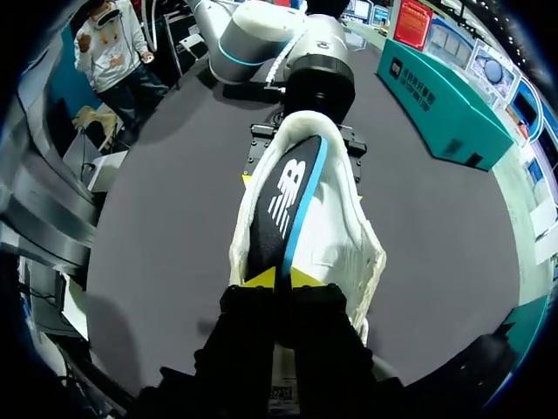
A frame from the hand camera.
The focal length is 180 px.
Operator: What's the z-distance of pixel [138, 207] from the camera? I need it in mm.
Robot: Around 216 mm.
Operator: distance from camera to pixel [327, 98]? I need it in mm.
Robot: Around 148 mm.
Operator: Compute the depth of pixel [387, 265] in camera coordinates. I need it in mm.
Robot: Around 182 mm.
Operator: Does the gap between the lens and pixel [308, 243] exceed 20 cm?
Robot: No.
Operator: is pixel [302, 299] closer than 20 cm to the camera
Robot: Yes.
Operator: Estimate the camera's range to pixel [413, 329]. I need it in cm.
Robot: Around 14.0 cm.
